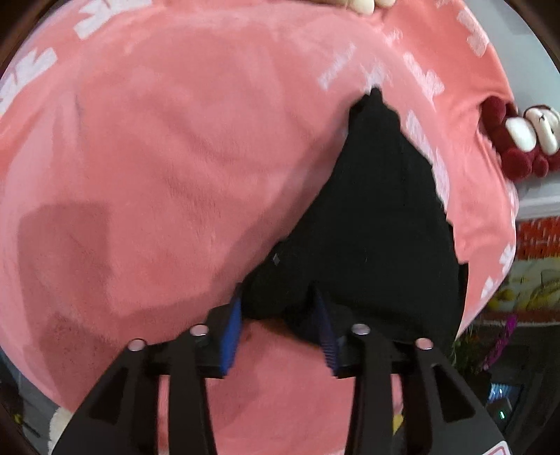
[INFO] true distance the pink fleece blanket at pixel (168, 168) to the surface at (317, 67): 17.9 centimetres
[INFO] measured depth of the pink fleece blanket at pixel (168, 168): 10.5 centimetres
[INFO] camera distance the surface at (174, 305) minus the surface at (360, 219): -5.2 centimetres
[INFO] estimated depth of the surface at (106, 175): 8.8 centimetres
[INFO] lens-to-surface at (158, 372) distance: 6.2 centimetres
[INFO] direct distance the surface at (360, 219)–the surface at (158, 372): 15.6 centimetres
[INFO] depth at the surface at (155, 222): 10.1 centimetres
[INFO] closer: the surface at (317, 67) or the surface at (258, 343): the surface at (258, 343)
